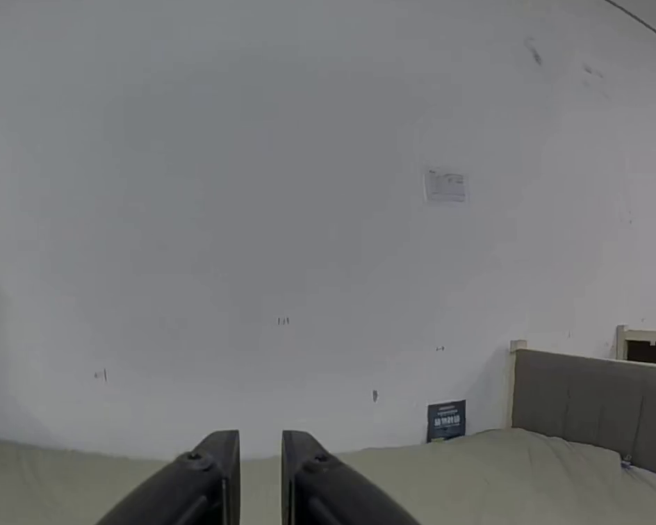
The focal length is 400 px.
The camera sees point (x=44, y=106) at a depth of 120.3 centimeters.
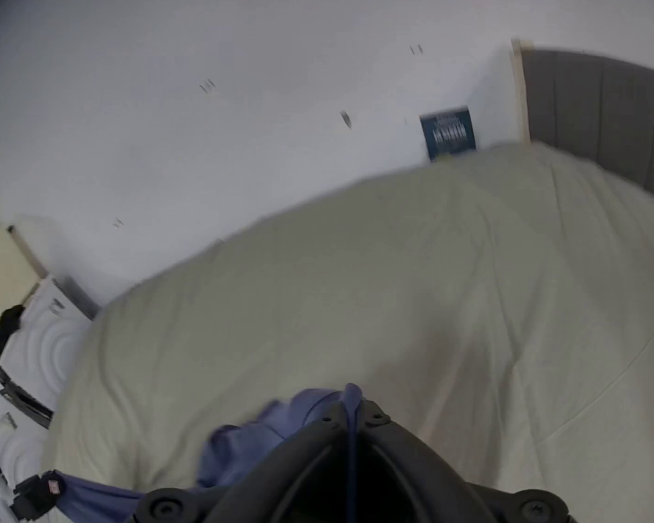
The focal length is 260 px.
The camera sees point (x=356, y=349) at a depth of 33.6 centimeters.
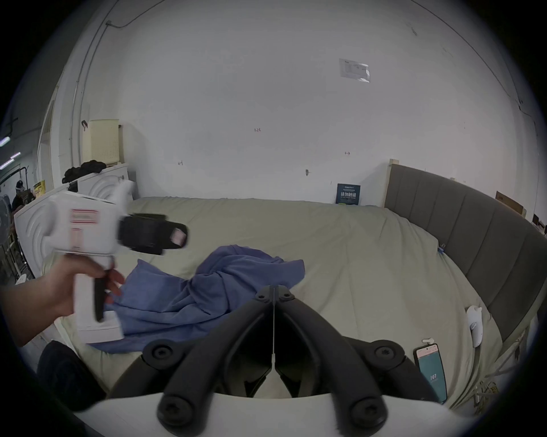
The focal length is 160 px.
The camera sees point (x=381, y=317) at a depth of 27.0 centimeters.
